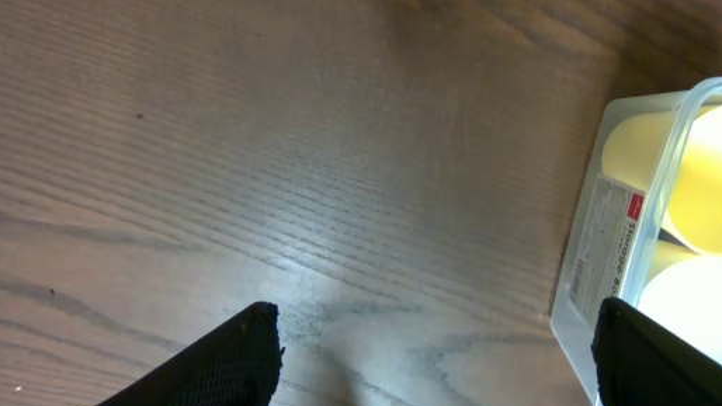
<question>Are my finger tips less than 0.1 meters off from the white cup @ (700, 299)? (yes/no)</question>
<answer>no</answer>
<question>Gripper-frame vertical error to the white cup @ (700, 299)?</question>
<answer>0.087 meters down</answer>
